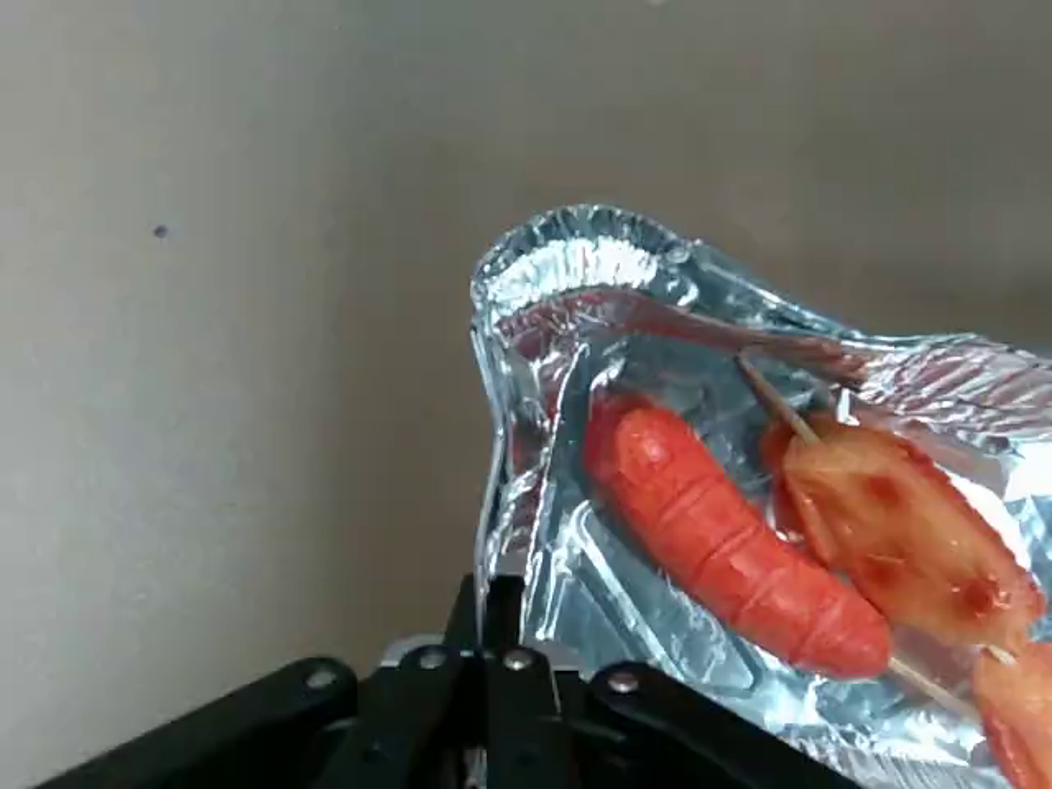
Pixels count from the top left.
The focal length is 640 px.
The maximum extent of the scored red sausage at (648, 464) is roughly 9cm.
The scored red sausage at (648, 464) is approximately 3cm in width.
